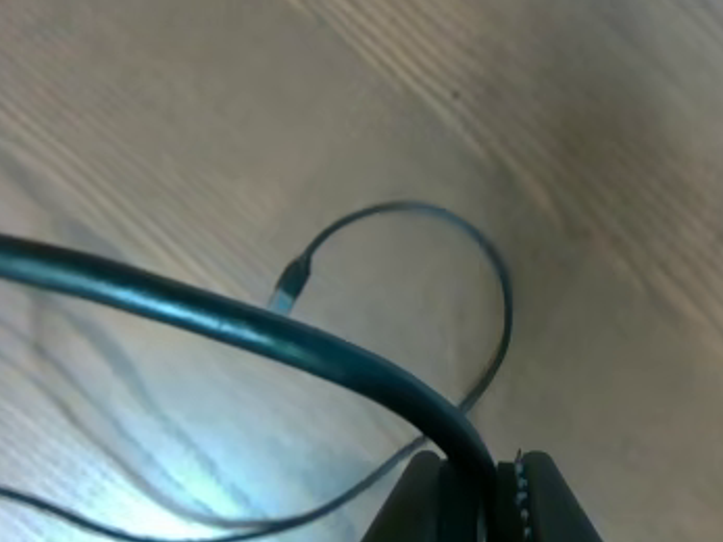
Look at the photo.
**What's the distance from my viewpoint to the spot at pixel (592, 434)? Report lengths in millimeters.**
I'd say 414 mm.

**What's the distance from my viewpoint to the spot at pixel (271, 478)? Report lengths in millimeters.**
I'd say 406 mm.

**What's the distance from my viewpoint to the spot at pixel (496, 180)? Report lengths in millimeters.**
I'd say 440 mm.

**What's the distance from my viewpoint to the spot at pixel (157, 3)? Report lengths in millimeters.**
I'd say 452 mm.

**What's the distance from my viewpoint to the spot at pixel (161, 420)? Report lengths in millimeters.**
I'd say 410 mm.

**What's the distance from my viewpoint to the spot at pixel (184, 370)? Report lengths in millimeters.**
I'd say 415 mm.

